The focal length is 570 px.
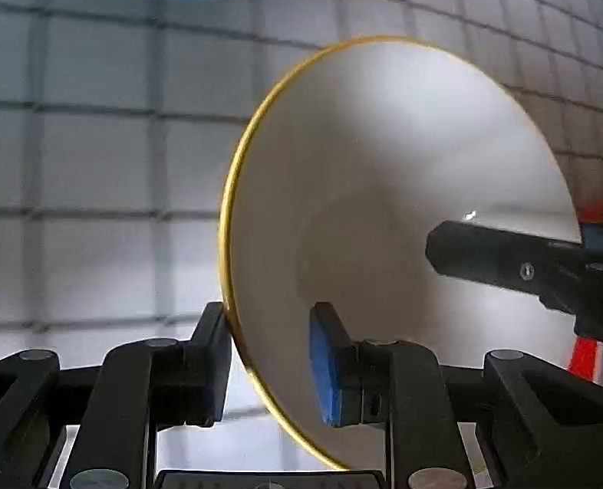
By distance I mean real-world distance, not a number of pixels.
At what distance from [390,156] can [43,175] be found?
125 millimetres

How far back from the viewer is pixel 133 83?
0.21 metres

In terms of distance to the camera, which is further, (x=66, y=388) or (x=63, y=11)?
(x=63, y=11)

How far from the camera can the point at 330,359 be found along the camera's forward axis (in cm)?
11.6

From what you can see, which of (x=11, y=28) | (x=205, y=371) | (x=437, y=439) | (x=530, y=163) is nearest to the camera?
(x=437, y=439)

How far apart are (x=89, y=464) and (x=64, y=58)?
17.3cm

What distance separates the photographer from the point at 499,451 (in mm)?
84

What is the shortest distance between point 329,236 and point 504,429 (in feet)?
0.41

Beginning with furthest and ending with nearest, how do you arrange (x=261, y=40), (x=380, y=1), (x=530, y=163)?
(x=380, y=1) → (x=261, y=40) → (x=530, y=163)

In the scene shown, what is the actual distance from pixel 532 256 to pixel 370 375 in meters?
0.09

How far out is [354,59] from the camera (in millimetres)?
183

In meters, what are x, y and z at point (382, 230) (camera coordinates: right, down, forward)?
(0.030, -0.005, 0.214)

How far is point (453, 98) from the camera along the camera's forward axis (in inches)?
8.10

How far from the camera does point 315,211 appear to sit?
19.8 cm

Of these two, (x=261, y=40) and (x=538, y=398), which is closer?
(x=538, y=398)

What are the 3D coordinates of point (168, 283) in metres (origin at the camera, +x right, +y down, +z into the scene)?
(-0.049, 0.015, 0.210)

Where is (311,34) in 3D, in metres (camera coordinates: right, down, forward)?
(0.005, -0.097, 0.258)

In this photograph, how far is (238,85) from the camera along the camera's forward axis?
23.4 centimetres

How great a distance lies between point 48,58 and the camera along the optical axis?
192 mm

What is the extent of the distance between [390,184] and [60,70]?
13.0 cm

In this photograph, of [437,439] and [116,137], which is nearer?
[437,439]

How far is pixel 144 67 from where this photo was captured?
0.21 metres
